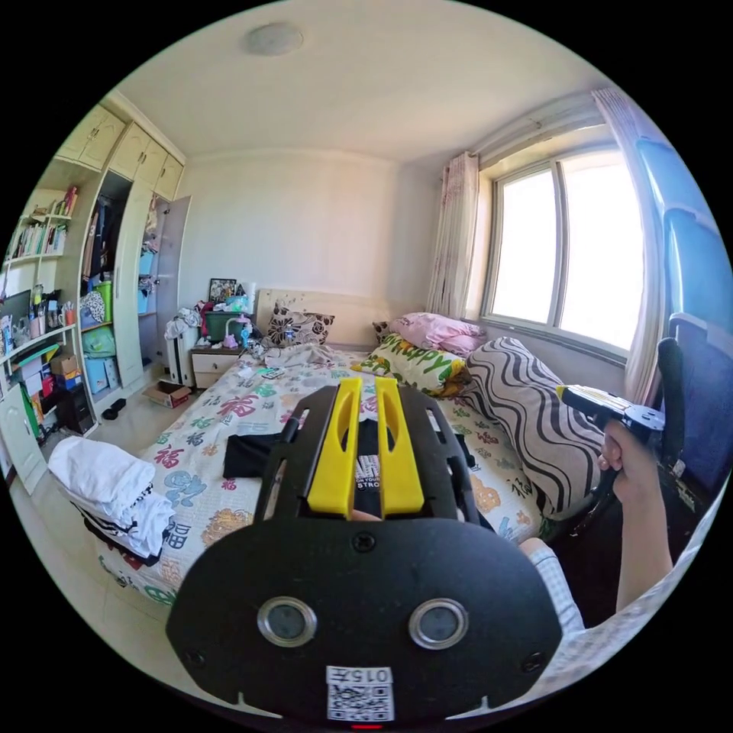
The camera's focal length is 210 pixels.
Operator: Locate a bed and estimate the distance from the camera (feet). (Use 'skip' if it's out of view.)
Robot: x=206, y=489, 2 feet
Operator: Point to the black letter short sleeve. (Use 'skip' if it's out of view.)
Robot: x=248, y=454
